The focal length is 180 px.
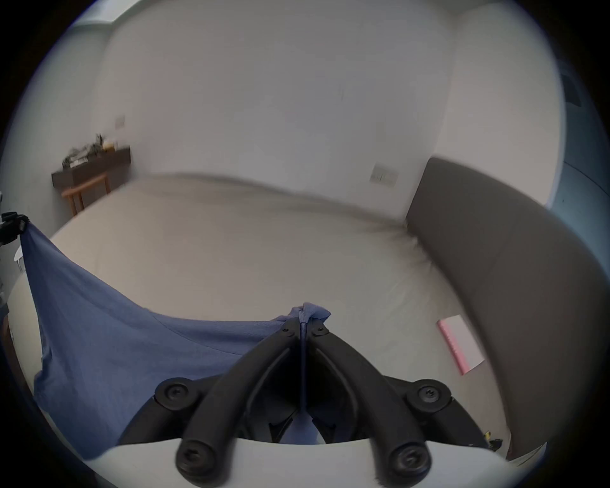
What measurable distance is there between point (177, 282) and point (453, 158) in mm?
1372

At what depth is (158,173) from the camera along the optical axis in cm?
103.8

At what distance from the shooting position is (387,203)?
3.700 ft

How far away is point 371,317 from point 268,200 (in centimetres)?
76.1

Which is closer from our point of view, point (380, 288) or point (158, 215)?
point (380, 288)

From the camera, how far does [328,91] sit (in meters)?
0.769

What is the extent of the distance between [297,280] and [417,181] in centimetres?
107.5

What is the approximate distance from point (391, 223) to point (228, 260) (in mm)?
994

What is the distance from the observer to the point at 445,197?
746mm

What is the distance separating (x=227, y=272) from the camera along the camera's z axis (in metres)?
0.481

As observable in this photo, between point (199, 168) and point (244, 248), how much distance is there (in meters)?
0.875

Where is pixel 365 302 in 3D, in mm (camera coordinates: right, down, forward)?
(180, 174, 498)

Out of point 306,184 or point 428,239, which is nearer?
point 428,239

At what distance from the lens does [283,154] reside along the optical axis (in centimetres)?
99.2

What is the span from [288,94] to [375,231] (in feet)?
3.019

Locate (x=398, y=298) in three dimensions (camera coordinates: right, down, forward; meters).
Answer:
(0.313, 0.182, 0.535)

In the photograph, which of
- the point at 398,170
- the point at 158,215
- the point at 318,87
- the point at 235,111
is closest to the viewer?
the point at 158,215

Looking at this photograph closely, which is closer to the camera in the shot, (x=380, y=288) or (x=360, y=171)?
(x=380, y=288)

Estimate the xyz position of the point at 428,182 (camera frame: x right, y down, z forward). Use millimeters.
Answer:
(757, -380, 895)

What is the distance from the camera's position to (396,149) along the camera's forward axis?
3.039ft

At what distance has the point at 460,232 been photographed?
2.041ft

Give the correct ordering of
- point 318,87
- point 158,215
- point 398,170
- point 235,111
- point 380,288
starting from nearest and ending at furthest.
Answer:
point 380,288 → point 158,215 → point 318,87 → point 235,111 → point 398,170

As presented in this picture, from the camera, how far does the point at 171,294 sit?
368 mm
